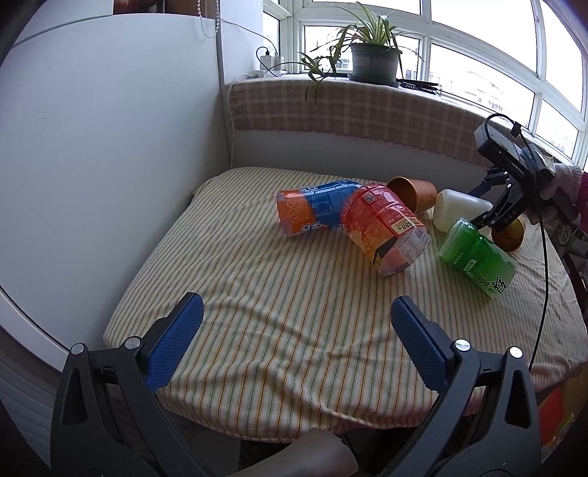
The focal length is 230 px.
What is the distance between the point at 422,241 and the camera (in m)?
0.238

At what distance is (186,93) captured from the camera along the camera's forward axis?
1.217 feet

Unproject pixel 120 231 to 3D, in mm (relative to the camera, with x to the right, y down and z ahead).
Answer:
(-290, -2, 295)

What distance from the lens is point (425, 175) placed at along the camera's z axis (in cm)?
49.5

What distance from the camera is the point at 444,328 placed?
0.201m

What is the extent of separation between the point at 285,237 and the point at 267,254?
42 millimetres

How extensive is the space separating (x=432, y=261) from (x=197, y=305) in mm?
304

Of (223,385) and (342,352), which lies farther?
(342,352)

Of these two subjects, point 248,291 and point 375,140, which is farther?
point 375,140

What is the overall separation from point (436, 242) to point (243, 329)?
0.304 meters

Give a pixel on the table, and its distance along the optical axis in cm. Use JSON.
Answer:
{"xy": [257, 294], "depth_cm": 25.1}

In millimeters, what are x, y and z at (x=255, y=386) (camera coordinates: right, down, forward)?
(-36, 140, 170)

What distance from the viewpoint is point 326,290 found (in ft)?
0.832

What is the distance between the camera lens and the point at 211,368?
17.8 cm

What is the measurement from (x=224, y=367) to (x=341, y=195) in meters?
0.253

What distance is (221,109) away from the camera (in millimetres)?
508

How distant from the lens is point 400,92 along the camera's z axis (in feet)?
1.301

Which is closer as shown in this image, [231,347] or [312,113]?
[231,347]

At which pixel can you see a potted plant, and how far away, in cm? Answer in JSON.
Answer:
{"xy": [373, 62], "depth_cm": 43.4}
